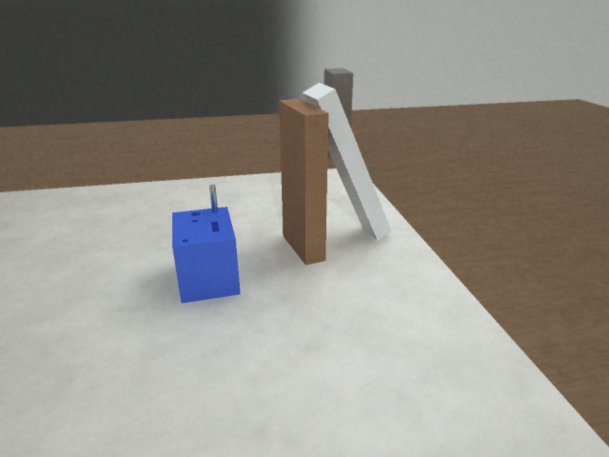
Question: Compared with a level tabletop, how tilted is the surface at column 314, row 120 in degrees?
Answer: Approx. 90°

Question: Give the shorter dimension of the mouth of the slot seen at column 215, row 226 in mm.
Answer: Approx. 8 millimeters

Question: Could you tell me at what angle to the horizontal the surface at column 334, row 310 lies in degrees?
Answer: Approx. 0°

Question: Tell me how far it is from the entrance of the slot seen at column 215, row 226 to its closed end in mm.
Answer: Approx. 12 millimeters

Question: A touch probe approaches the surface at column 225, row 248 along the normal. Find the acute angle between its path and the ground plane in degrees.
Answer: Approx. 0°

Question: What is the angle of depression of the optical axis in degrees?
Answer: Approx. 27°

